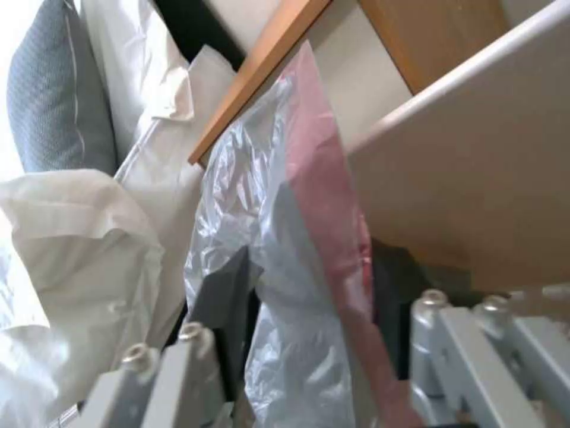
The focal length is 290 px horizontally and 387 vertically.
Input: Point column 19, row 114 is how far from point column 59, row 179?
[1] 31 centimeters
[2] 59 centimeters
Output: 1
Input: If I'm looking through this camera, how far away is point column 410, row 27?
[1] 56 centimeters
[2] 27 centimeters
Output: 2
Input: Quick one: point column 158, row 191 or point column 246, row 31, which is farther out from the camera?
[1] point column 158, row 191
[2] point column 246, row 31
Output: 2
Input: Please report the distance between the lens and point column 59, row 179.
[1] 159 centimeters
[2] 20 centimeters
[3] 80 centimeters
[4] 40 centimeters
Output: 4
